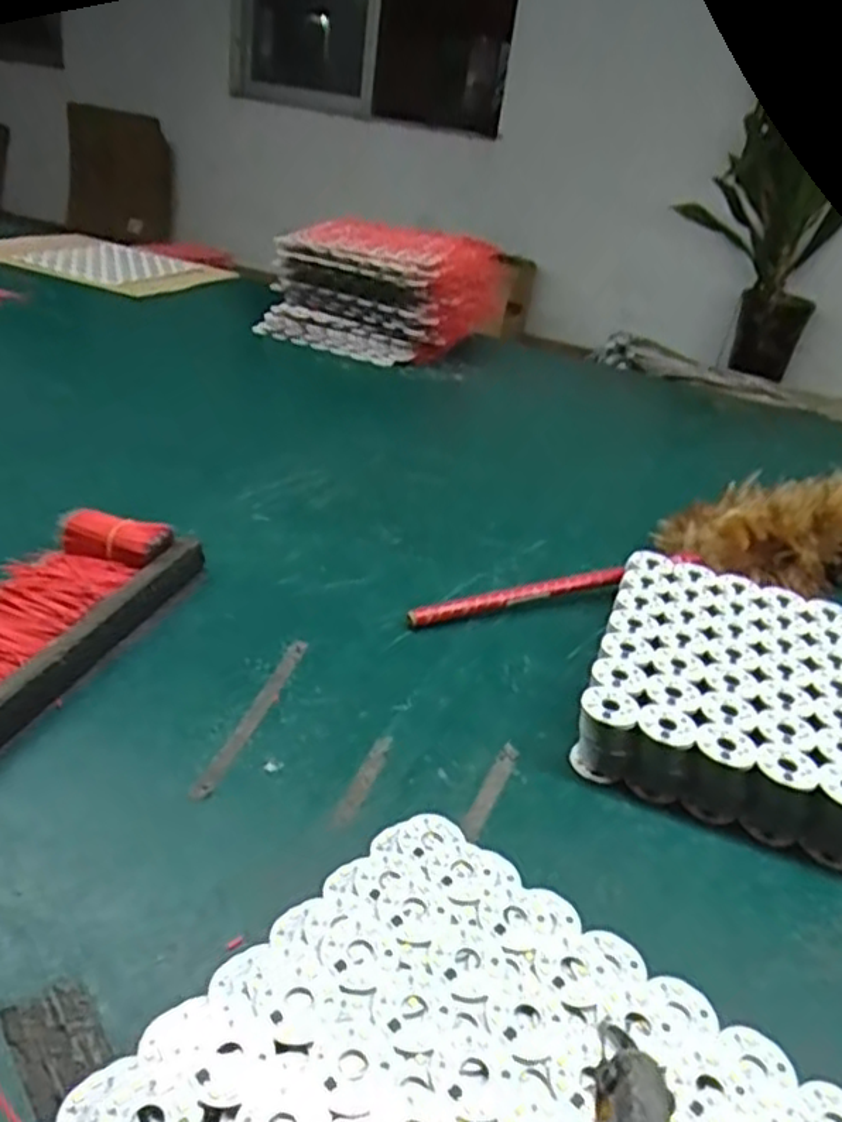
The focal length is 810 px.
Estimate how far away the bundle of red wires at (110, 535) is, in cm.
54.9
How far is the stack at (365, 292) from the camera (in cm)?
112.6
